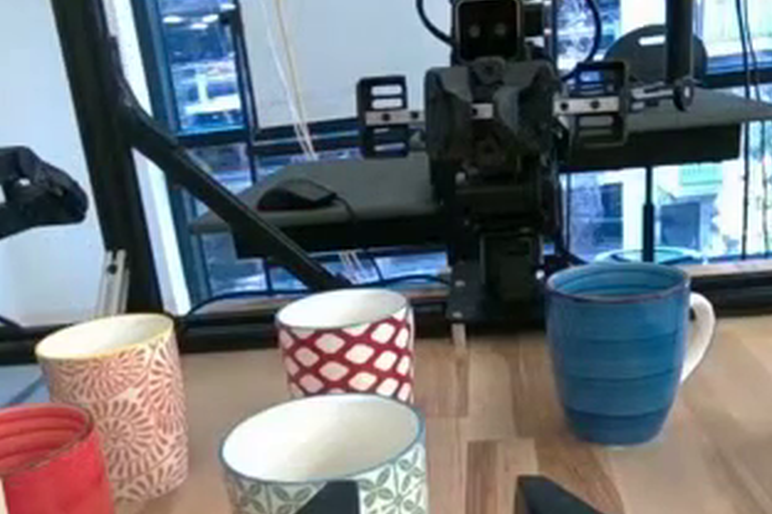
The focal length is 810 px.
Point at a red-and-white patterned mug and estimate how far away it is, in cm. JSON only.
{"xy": [350, 369], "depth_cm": 47.8}
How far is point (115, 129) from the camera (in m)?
0.731
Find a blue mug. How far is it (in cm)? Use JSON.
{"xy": [629, 349], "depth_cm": 47.5}
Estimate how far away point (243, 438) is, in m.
0.348
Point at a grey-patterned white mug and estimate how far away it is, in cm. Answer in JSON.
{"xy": [327, 438], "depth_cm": 36.9}
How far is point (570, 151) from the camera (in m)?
0.556
